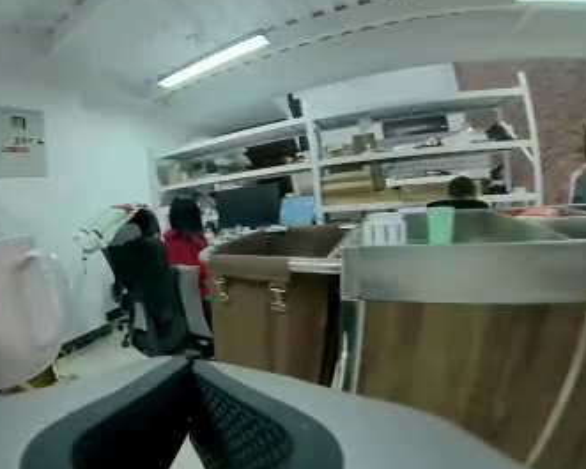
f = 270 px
[request] Tell me if the surface at (261,0) is nearer to the camera than 400 centimetres. Return a boolean.
[reply] true
[request] Tell me if the surface at (369,190) is nearer to the camera than 300 centimetres. Return a boolean.
[reply] true
[request] Tell me if the surface at (154,87) is nearer to the camera than 450 centimetres. Return a boolean.
[reply] true
[request] Tell me if the surface at (177,103) is nearer to the camera than 660 centimetres. Return a boolean.
[reply] true
[request] Tell me if the surface at (232,142) is nearer to the camera than 600 centimetres. Return a boolean.
[reply] true
[request] Tell me if the surface at (202,96) is nearer to the camera than 600 centimetres. Return a boolean.
[reply] true
